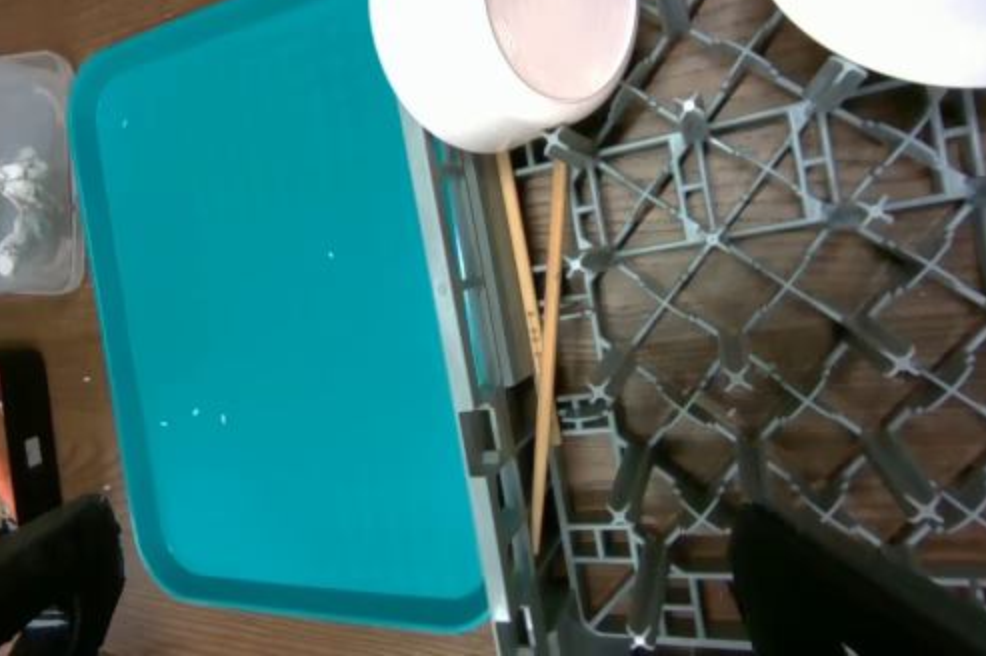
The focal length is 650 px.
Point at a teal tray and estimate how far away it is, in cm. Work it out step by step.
Location: (297, 479)
Edge pixels: (216, 7), (319, 616)
Apparent span = √((319 - 216)² + (616 - 7)²) = 618 px
True span ≈ 41.4 cm
Distance = focal length · true span / apparent span = 650 · 41.4 / 618 = 43.5 cm
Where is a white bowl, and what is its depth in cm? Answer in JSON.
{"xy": [501, 9], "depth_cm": 23.3}
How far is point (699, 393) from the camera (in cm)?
32.4
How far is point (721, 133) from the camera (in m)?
0.313
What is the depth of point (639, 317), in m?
0.336
